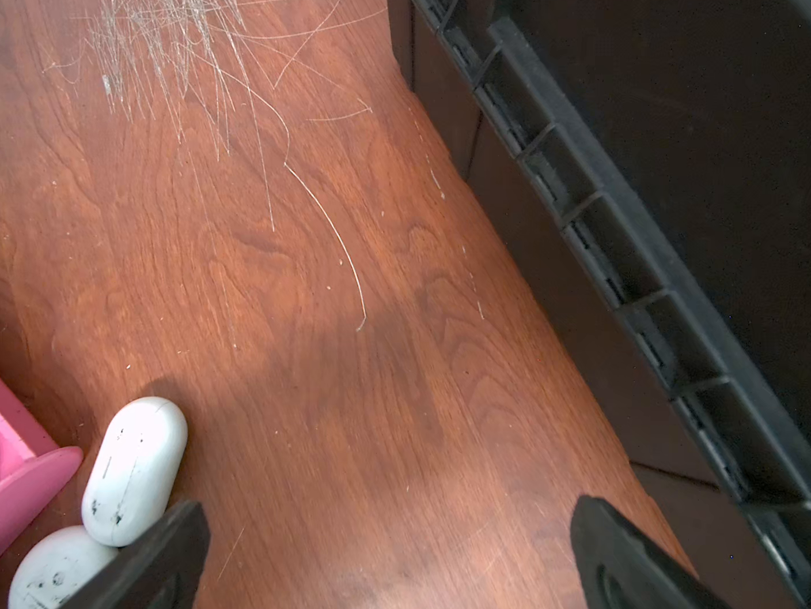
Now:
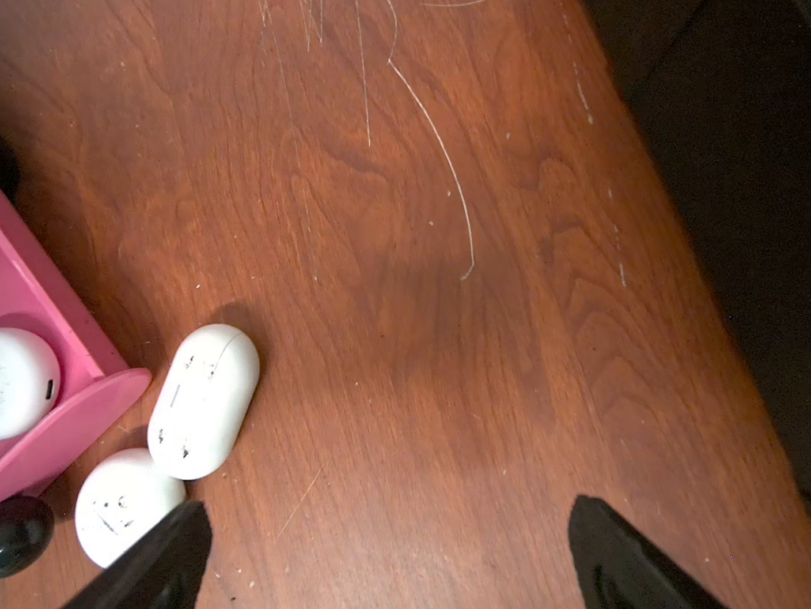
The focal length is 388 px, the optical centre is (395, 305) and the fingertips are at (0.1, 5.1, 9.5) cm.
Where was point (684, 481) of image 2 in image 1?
[548, 469]
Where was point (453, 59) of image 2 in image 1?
[335, 159]
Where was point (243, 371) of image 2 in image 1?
[172, 435]
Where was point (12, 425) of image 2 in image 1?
out of view
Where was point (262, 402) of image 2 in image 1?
[191, 462]
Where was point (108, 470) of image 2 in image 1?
[42, 551]
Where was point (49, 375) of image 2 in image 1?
out of view
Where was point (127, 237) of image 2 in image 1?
[59, 331]
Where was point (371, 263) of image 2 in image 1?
[281, 326]
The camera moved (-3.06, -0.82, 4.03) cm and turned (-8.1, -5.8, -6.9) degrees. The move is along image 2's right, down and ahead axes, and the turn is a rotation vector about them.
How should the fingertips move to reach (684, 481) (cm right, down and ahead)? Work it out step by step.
Same point in image 1: (548, 469)
Lens distortion: small
Without the rotation = (548, 469) rotated by (8.1, 5.8, 6.9) degrees = (568, 432)
Shift in x = 568 - 684 = -116 px
Pixels from centre = 568 - 395 = 173 px
Depth = (focal length * move right - pixels from centre * move ahead) / shift = (388 * (-3.06) - 173 * 4.03) / (-116) = (-1187.28 - 697.19) / (-116) = -1884.47 / (-116) = 16.2 cm
Right of the camera ≈ 12.1 cm
Down from the camera ≈ 6.9 cm
From the fingertips = (right, down, depth) - fingertips = (12.1, 6.9, 16.2) - (0.1, 5.1, 9.5) = (12.0, 1.8, 6.7) cm
Between the fingers? no
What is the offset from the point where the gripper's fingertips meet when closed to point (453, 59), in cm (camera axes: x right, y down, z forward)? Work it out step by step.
Same point in image 1: (335, 159)
Lens distortion: small
Without the rotation = (335, 159) rotated by (8.1, 5.8, 6.9) degrees = (394, 90)
Shift in x = 394 - 453 = -59 px
Pixels from centre = 394 - 395 = -1 px
Depth = (focal length * move right - pixels from centre * move ahead) / shift = (388 * (-3.06) - (-1) * 4.03) / (-59) = (-1187.28 - (-4.03)) / (-59) = -1183.25 / (-59) = 20.1 cm
Right of the camera ≈ 3.0 cm
Down from the camera ≈ -11.8 cm
From the fingertips = (right, down, depth) - fingertips = (3.0, -11.8, 20.1) - (0.1, 5.1, 9.5) = (2.9, -16.9, 10.6) cm
Between the fingers? no
